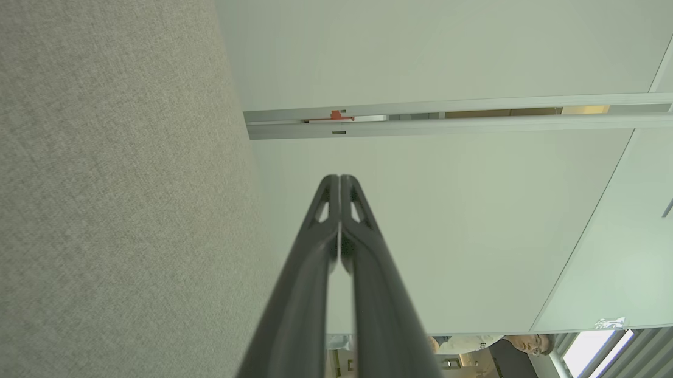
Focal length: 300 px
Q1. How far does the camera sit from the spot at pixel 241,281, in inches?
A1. about 14.9 in

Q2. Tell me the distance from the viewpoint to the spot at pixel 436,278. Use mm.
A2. about 1051 mm

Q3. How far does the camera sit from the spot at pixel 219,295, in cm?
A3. about 31.6 cm

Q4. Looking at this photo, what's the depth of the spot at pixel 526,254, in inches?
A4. about 38.5 in

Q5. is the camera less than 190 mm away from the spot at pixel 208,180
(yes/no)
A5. no

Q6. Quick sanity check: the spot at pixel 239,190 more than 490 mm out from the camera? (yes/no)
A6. no

